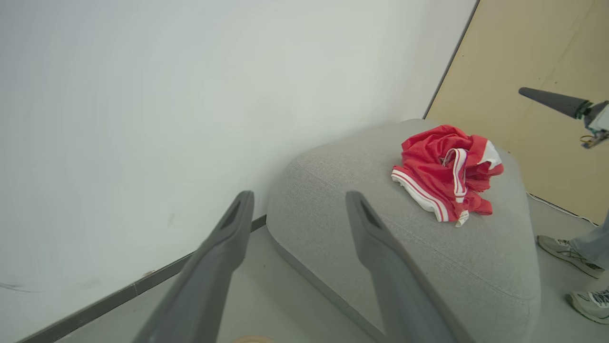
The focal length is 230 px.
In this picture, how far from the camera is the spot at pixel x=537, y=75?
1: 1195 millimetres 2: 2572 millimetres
1
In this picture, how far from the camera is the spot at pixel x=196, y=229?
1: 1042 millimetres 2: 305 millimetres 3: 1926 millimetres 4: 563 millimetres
4
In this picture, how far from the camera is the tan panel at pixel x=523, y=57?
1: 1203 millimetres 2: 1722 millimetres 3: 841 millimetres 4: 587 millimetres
1
